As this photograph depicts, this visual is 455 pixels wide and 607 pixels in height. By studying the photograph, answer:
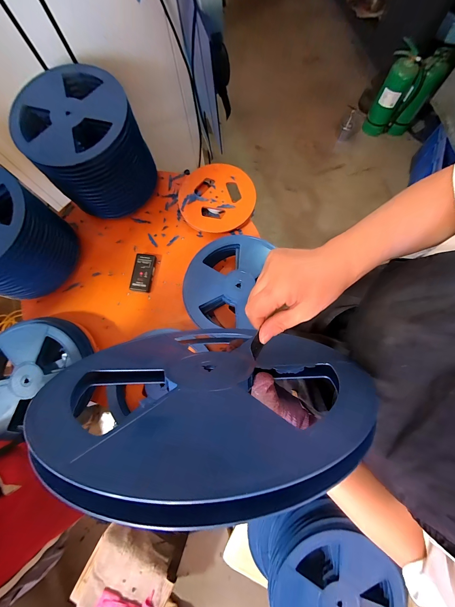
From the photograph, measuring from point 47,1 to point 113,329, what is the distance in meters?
0.878

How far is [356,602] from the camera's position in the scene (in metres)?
0.576

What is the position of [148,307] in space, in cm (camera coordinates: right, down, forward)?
(-26.8, 1.8, 85.3)

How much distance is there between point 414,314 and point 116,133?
0.797m

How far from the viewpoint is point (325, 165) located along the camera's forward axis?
145.2 cm

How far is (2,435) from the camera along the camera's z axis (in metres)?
0.660

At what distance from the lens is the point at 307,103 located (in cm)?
155.7

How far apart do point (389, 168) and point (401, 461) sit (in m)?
1.665

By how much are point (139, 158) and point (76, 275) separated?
44.2 cm

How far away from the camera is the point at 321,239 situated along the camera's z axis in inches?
55.54

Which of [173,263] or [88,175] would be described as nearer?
[88,175]

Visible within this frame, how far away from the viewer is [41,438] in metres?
0.169

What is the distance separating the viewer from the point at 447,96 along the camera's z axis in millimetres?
1065

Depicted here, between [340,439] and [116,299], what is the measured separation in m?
0.840

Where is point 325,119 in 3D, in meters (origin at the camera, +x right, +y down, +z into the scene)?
(0.575, -1.074, 1.531)

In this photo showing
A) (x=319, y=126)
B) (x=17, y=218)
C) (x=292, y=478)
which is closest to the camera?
(x=292, y=478)

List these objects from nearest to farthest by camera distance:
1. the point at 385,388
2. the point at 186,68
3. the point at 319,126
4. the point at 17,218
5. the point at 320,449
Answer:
the point at 320,449 → the point at 385,388 → the point at 17,218 → the point at 186,68 → the point at 319,126

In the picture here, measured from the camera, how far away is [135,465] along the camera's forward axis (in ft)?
0.487

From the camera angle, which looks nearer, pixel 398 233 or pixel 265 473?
pixel 265 473

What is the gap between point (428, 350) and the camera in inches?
8.45

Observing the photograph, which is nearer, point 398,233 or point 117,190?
point 398,233

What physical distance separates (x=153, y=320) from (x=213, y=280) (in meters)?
0.262

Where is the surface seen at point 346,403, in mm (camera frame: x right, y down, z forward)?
(101, 86, 209)
